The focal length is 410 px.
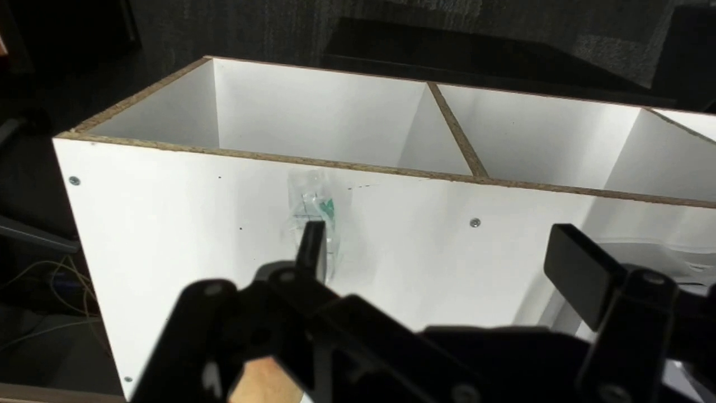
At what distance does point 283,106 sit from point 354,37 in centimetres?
24.4

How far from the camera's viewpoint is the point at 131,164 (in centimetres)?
29.1

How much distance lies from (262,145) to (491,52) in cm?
46.3

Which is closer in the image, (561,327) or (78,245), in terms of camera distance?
(561,327)

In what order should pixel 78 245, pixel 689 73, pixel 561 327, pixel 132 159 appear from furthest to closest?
pixel 78 245, pixel 689 73, pixel 561 327, pixel 132 159

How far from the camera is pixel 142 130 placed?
37.8 cm

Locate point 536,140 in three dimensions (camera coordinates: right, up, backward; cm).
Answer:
(25.5, 9.1, -59.2)

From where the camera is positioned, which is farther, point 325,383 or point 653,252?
point 653,252

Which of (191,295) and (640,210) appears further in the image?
(640,210)

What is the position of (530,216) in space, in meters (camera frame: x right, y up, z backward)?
(0.127, -0.009, -0.305)

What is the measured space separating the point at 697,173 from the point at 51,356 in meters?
1.683

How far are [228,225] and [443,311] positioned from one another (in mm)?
192

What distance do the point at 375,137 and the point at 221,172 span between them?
33.0cm

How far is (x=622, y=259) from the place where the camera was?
29.2 centimetres

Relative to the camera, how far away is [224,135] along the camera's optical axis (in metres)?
0.598

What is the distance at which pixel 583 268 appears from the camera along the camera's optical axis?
0.446 feet

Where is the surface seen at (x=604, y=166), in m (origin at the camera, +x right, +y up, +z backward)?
(0.362, 0.055, -0.609)

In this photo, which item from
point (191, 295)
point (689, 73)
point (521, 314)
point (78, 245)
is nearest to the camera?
point (191, 295)

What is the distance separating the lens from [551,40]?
3.252 ft

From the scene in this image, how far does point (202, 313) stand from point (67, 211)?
4.697ft

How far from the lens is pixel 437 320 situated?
358 millimetres

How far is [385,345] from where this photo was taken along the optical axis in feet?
0.269

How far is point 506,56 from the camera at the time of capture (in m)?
0.745
